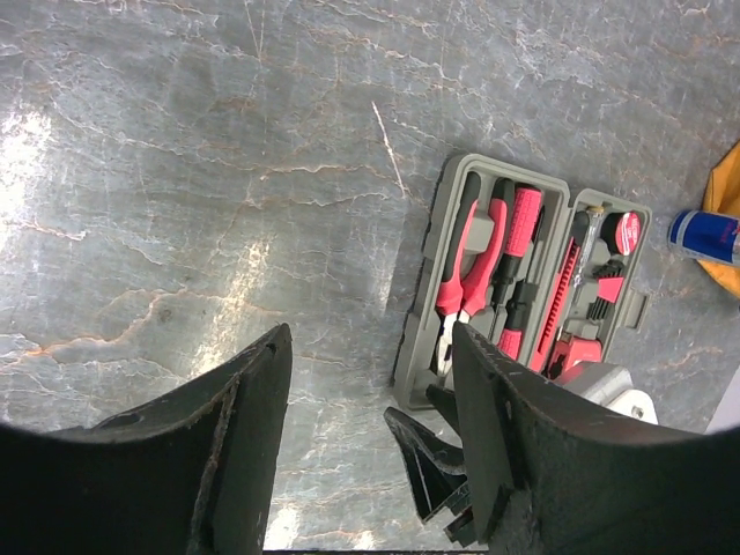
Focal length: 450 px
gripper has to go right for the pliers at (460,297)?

yes

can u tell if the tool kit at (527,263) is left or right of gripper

right

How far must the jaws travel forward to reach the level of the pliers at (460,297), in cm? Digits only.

12.9

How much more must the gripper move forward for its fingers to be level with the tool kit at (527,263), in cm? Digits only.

17.3

